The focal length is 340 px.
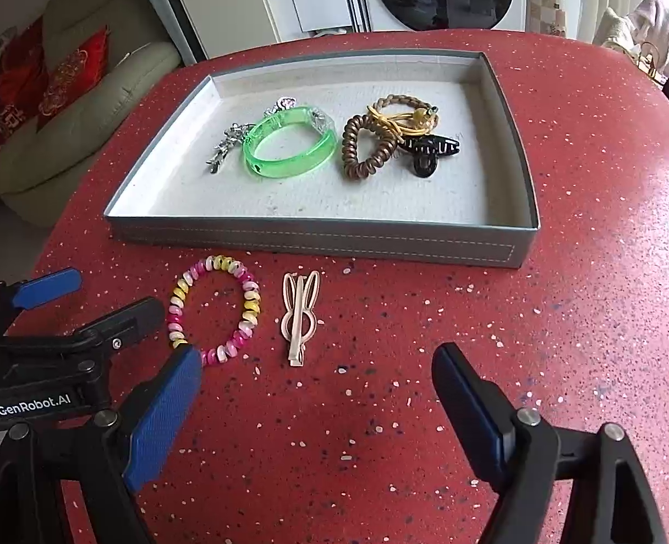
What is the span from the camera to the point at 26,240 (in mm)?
1044

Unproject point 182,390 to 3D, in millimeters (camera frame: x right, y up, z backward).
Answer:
(-47, -37, -93)

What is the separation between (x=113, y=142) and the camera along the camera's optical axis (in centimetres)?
36.1

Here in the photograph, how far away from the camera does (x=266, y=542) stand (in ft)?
0.403

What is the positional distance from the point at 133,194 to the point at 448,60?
0.304 metres

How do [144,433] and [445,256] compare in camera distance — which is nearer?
[144,433]

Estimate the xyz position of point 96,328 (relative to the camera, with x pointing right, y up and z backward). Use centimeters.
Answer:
(-10.5, -2.6, -12.1)

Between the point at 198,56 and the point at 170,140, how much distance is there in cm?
90.5

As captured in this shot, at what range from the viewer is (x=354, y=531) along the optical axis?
4.79 inches

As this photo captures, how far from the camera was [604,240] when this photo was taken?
16.7 centimetres

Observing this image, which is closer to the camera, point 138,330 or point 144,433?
point 144,433

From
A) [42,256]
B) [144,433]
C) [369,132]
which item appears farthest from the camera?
[42,256]

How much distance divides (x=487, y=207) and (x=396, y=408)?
0.425 feet

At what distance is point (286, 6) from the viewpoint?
0.880 m

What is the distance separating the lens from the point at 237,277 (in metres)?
0.200

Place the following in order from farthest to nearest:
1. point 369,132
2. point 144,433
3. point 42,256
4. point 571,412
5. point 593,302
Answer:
point 42,256 > point 369,132 > point 593,302 > point 571,412 > point 144,433

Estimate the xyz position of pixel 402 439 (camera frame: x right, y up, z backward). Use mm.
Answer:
(32, -78, -142)

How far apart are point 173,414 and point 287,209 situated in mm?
161

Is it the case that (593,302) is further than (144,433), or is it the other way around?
(593,302)

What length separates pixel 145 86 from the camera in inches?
29.40

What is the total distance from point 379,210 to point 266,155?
11.1 centimetres

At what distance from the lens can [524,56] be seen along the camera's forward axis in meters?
0.293

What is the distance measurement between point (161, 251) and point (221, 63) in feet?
1.145
